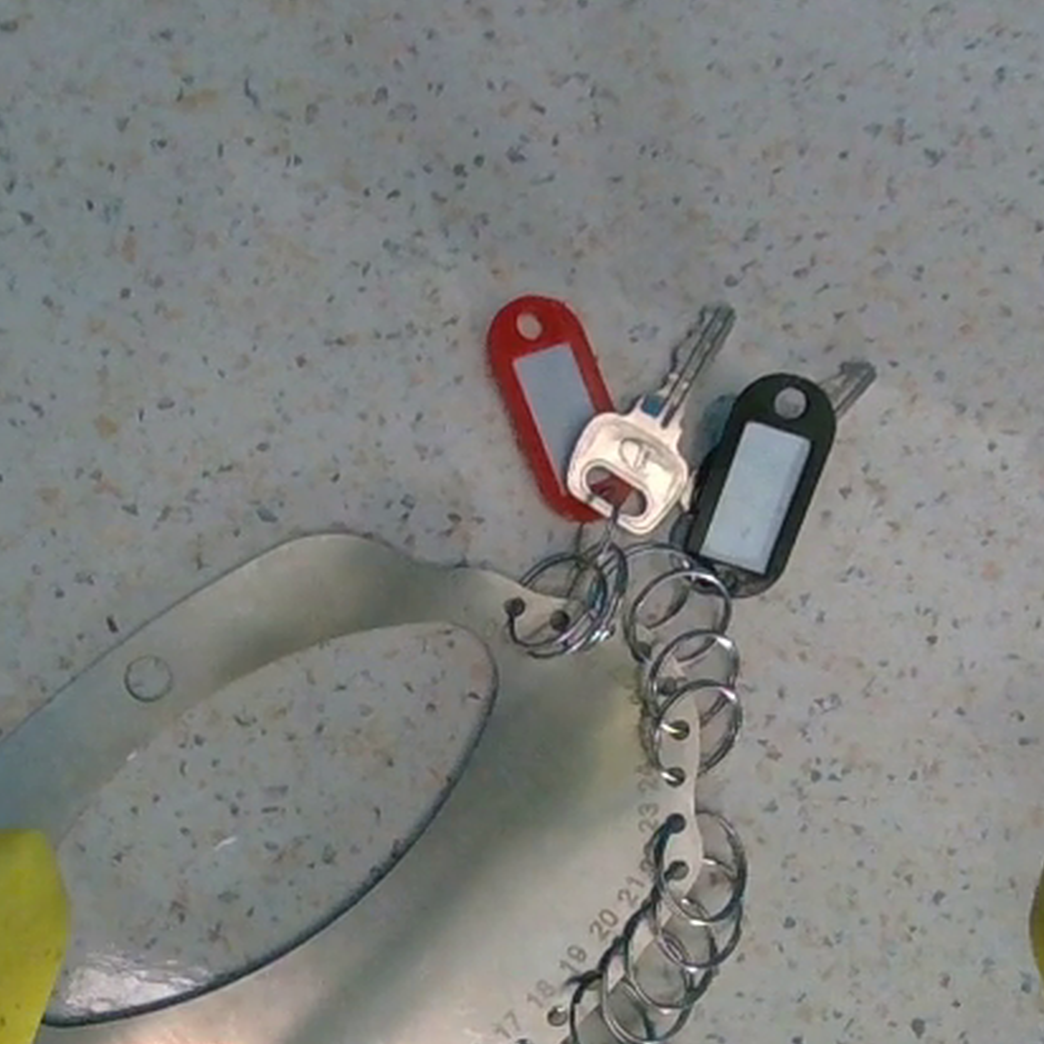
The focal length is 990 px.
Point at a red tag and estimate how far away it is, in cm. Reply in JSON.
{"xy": [546, 371], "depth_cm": 20.8}
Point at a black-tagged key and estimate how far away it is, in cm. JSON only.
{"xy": [761, 472], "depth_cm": 21.2}
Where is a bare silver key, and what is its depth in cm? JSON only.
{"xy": [629, 447], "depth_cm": 20.5}
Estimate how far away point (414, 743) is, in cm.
20.4
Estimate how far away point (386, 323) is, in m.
0.20
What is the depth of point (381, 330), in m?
0.20
